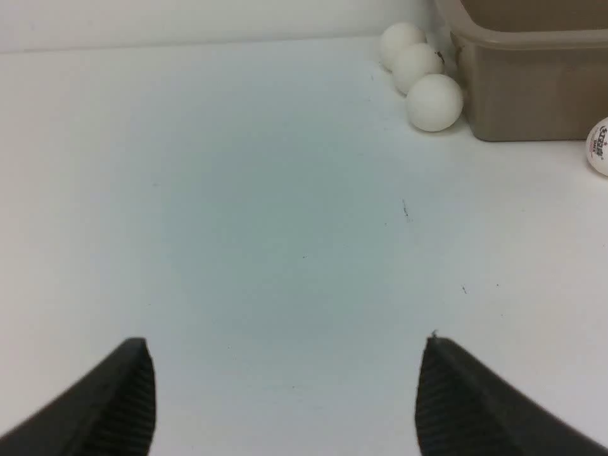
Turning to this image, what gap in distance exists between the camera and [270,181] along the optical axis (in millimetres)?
406

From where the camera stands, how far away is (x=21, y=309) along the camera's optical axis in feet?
1.035

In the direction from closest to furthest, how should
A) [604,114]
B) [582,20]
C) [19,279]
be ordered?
[19,279] → [604,114] → [582,20]

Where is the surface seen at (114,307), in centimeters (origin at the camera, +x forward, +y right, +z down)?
(31.6, -10.6, 4.5)

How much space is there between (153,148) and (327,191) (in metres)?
0.144

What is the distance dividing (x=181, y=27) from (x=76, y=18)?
10.3cm

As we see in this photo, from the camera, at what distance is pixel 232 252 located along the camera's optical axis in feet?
1.149

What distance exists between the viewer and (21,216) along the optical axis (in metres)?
0.377

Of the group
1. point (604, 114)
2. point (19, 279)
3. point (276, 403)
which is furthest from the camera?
point (604, 114)

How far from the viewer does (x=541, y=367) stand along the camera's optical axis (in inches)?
11.48

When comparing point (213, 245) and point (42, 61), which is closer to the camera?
point (213, 245)

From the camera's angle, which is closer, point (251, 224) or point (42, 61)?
point (251, 224)

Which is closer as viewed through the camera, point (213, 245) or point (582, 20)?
point (213, 245)

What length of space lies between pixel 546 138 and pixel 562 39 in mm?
95

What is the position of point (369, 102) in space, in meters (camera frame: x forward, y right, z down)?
(0.492, 0.056, -0.107)

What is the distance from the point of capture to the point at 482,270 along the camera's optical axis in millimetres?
341

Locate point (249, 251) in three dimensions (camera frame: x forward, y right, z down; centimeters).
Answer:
(35.0, -3.4, 1.4)

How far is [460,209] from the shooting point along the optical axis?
38.2 cm

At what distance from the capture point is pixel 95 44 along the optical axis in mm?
579

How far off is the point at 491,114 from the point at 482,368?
1.123 ft

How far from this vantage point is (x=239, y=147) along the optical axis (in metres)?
0.439

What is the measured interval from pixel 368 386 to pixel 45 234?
0.746 feet

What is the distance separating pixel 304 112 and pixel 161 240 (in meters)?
0.184
